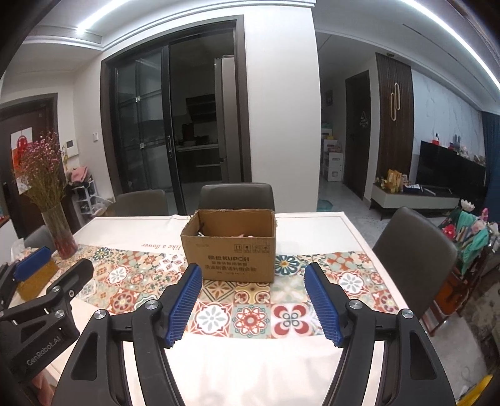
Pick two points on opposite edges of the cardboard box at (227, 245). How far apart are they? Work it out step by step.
Physical span: about 20.5 cm
Edges: (227, 281), (228, 210)
Span in pixels = sqrt((228 - 227)^2 + (281 - 210)^2) = 71 px
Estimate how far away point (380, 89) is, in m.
1.735
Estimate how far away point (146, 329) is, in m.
0.060
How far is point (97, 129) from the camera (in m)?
1.426
